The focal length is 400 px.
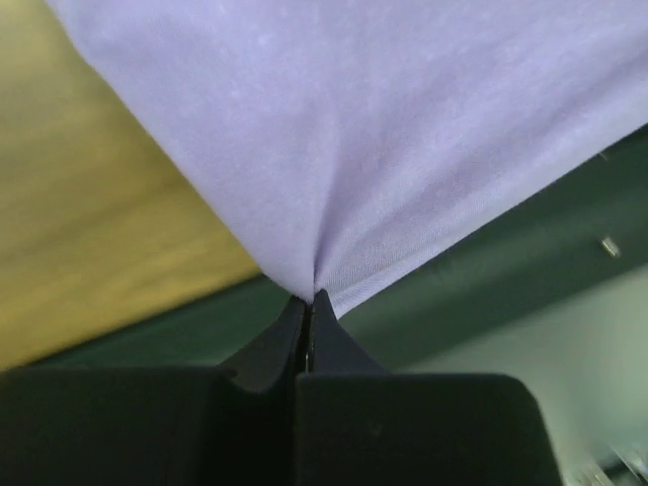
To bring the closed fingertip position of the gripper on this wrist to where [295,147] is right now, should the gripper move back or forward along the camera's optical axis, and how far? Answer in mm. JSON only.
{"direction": "forward", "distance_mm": 24}

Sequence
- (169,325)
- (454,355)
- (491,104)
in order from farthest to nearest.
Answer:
1. (454,355)
2. (169,325)
3. (491,104)

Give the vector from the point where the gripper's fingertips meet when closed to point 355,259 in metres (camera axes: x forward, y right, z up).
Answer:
(0.005, 0.018, 0.014)

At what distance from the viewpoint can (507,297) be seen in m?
0.273

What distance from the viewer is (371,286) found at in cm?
16.0

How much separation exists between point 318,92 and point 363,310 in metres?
0.134

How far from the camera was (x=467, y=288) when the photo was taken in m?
0.257

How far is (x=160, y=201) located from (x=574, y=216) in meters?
0.237

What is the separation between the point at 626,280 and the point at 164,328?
1.075ft

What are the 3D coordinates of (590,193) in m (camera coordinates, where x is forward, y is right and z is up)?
(0.236, 0.159, 0.032)

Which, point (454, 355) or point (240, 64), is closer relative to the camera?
point (240, 64)

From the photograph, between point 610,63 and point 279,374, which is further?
point 610,63

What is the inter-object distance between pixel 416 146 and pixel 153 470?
169mm

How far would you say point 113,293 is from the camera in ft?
0.640

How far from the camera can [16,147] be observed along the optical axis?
148 mm

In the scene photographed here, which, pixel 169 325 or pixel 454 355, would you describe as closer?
pixel 169 325

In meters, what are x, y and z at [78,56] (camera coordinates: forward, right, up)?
(0.137, -0.087, 0.067)

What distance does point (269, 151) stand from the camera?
0.172m

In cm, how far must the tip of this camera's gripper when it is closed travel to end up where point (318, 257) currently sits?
1.5

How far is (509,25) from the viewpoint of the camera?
6.23 inches

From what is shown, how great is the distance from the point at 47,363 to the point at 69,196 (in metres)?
0.104

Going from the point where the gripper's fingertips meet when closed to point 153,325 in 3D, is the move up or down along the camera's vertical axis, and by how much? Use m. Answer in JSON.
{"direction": "down", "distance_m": 0.023}

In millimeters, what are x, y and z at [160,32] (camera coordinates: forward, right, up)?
(134, -57, 73)

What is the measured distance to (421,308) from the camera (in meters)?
0.258

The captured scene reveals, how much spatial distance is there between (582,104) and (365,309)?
154mm

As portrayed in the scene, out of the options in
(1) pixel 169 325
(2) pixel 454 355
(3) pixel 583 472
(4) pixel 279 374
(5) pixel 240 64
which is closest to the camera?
(4) pixel 279 374

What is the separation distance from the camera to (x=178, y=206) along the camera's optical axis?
7.00 inches
